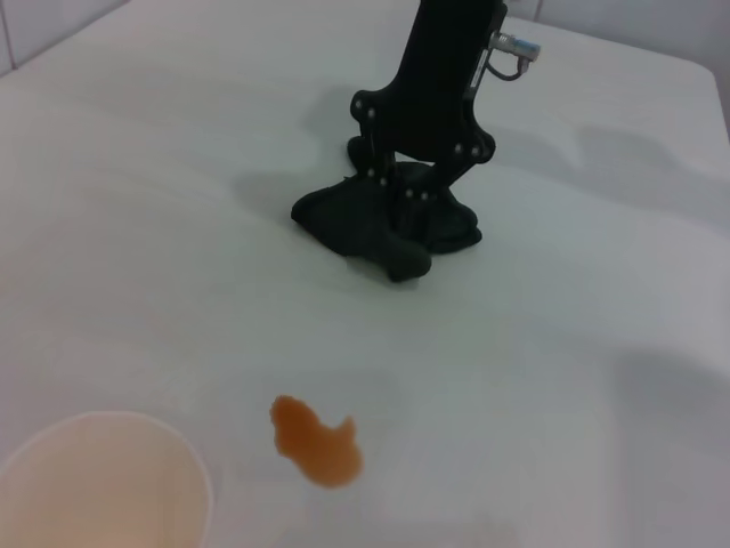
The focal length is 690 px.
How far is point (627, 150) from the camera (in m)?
0.614
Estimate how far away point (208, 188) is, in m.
0.484
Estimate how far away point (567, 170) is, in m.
0.574
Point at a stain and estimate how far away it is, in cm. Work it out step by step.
Pixel: (325, 453)
Endpoints: (276, 431), (362, 461)
Size in the image = √((362 − 276)² + (461 − 431)²) = 91 px
Real size ≈ 4.5 cm
Depth = focal length × real size ÷ size in the image = 690 × 4.5 ÷ 91 = 34.1 cm
